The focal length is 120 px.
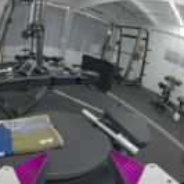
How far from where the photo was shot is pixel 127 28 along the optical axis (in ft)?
15.41

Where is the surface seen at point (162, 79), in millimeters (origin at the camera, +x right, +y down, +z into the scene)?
(2880, -581, 4311)

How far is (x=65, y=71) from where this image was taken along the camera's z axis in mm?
1128

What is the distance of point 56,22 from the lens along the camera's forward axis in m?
4.13

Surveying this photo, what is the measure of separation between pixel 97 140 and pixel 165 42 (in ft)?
17.08

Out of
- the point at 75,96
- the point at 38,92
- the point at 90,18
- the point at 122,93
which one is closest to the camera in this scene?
the point at 38,92

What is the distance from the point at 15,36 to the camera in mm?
3466

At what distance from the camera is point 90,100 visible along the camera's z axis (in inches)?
88.89

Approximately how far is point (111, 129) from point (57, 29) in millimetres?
4809

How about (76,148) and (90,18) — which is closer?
(76,148)

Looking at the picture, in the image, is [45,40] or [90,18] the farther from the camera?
[90,18]

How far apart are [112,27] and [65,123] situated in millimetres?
5154

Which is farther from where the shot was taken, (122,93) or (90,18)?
(90,18)

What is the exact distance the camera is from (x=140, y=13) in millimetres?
3825

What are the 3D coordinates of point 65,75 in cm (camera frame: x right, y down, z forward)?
(-22.9, -15.0, 104.8)

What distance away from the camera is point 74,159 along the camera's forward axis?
0.37 m

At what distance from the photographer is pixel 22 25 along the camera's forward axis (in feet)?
11.22

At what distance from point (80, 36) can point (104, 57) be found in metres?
1.41

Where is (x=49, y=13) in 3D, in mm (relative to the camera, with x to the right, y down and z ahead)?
(-1554, -3167, 3769)

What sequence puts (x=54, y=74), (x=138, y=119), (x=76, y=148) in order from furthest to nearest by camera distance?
(x=54, y=74) → (x=138, y=119) → (x=76, y=148)

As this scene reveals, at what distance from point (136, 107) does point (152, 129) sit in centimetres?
72.9

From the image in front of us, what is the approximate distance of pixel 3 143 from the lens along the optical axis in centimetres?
31.3

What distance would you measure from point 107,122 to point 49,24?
4711mm
